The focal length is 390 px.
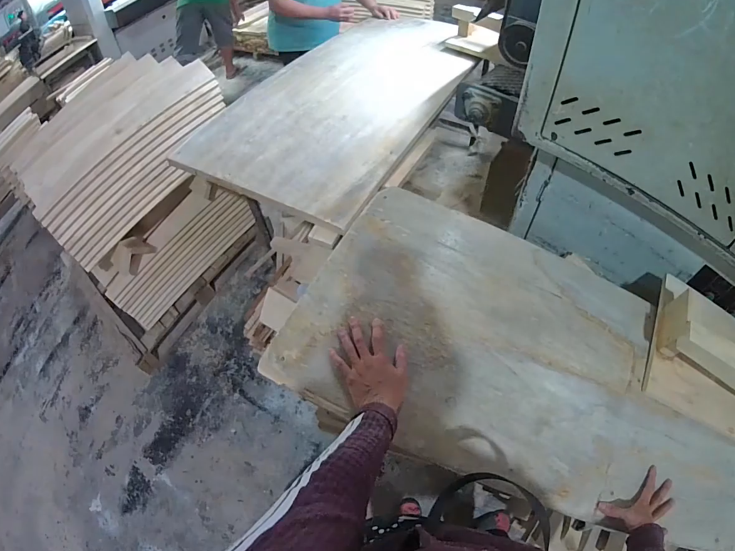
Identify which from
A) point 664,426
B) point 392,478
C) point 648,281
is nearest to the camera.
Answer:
point 664,426

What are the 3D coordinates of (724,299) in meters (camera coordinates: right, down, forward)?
(0.860, 0.046, 0.636)

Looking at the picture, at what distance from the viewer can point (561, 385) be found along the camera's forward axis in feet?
1.94

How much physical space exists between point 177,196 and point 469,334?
1.19 metres

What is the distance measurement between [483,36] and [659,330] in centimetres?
117.2

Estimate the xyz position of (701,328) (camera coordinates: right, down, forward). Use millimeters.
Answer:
(572, 84, 476)

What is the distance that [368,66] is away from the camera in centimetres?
112.3

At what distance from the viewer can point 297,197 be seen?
2.603 feet

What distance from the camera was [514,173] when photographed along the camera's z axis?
1292mm

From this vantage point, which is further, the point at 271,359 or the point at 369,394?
the point at 271,359

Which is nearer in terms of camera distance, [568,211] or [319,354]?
[319,354]

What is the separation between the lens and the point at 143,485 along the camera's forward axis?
3.972ft

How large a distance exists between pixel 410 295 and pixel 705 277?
0.71 metres

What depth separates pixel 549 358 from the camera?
0.62m

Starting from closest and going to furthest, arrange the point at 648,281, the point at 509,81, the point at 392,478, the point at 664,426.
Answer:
the point at 664,426
the point at 648,281
the point at 509,81
the point at 392,478

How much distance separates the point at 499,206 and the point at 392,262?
888 mm

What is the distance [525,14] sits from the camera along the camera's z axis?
74.6cm

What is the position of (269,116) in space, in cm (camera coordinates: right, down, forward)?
(-27.2, -43.3, 96.6)

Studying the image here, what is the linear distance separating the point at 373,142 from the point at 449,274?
0.40m

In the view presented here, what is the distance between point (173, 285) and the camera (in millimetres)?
1403

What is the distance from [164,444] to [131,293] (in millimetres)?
619

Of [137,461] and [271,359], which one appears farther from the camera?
[137,461]

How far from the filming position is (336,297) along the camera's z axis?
2.286 ft
